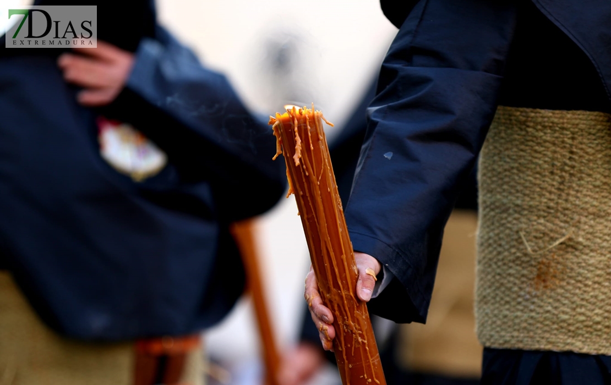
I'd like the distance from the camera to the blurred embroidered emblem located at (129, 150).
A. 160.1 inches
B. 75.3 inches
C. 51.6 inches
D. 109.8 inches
B
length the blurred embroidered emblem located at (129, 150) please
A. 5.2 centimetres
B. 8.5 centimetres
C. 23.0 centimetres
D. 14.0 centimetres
D
